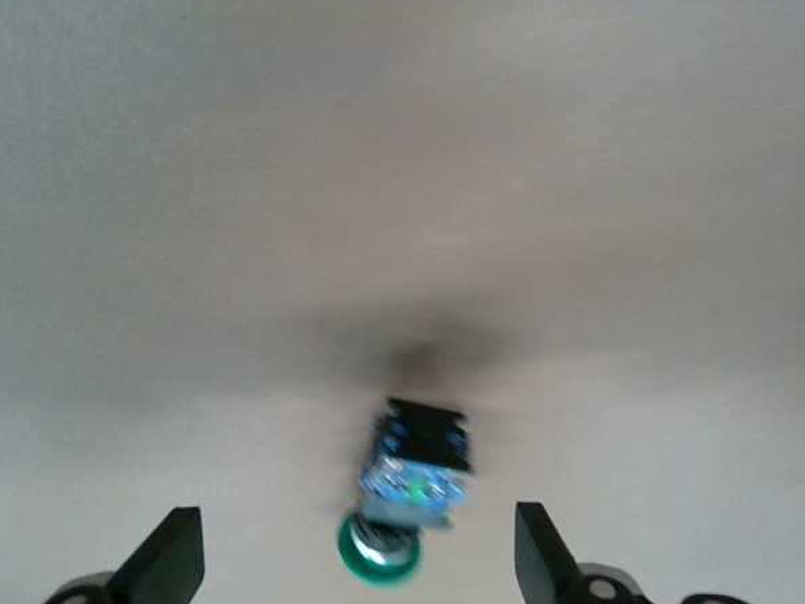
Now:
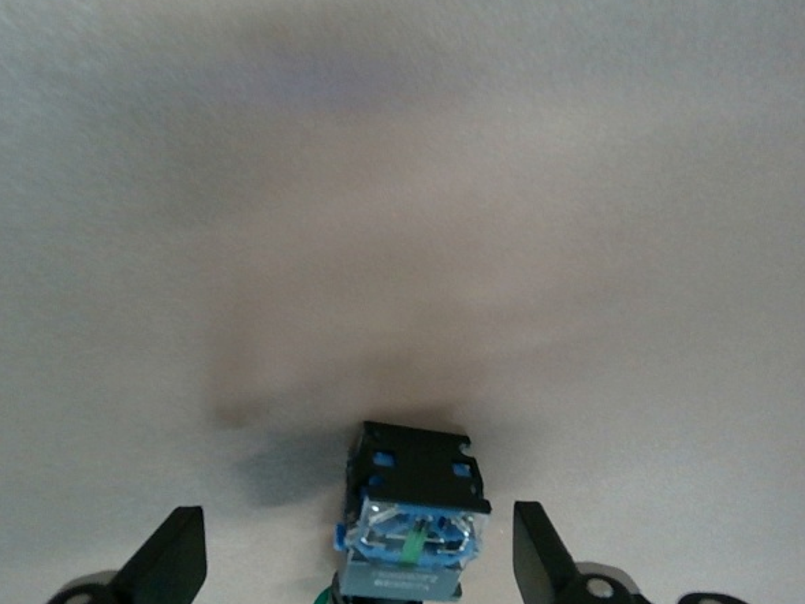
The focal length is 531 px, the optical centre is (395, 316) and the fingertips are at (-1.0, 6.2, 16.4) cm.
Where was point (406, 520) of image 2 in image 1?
[412, 473]
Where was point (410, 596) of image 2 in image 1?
[414, 526]
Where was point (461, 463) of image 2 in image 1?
[456, 434]
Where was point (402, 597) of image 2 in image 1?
[408, 526]
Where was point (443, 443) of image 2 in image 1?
[442, 418]
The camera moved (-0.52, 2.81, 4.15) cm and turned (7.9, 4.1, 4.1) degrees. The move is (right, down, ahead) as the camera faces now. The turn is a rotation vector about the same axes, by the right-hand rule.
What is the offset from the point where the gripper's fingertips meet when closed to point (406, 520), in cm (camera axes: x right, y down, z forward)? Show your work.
Same point in image 1: (412, 473)
Lens distortion: small
Without the rotation = (412, 473) rotated by (-7.9, -4.1, -4.1) degrees = (388, 556)
Disparity in y = 556 - 520 = 36 px
Pixels from centre = 556 - 316 = 240 px
Depth = (focal length × move down - pixels from centre × move ahead) / disparity = (531 × 2.81 - 240 × 4.15) / 36 = (1492.11 - 996) / 36 = 496.11 / 36 = 13.8 cm
Right of the camera = (x - centre x) × depth / focal length = (406 - 395) × 13.8 / 531 = 0.3 cm
Down from the camera = (y - centre y) × depth / focal length = (520 - 316) × 13.8 / 531 = 5.3 cm
Offset = (right, down, depth) - fingertips = (0.3, 5.3, 13.8) - (-1.0, 6.2, 16.4) = (1.3, -0.9, -2.6) cm
Would closing now pinch that exact spot? maybe
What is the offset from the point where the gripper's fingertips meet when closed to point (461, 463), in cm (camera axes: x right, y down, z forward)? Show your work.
Same point in image 1: (456, 434)
Lens distortion: small
Without the rotation = (456, 434) rotated by (-7.9, -4.1, -4.1) degrees = (431, 509)
Disparity in y = 509 - 463 = 46 px
Pixels from centre = 509 - 316 = 193 px
Depth = (focal length × move down - pixels from centre × move ahead) / disparity = (531 × 2.81 - 193 × 4.15) / 46 = (1492.11 - 800.95) / 46 = 691.16 / 46 = 15.0 cm
Right of the camera = (x - centre x) × depth / focal length = (461 - 395) × 15.0 / 531 = 1.9 cm
Down from the camera = (y - centre y) × depth / focal length = (463 - 316) × 15.0 / 531 = 4.2 cm
Offset = (right, down, depth) - fingertips = (1.9, 4.2, 15.0) - (-1.0, 6.2, 16.4) = (2.9, -2.0, -1.4) cm
Would closing now pinch that exact spot? no
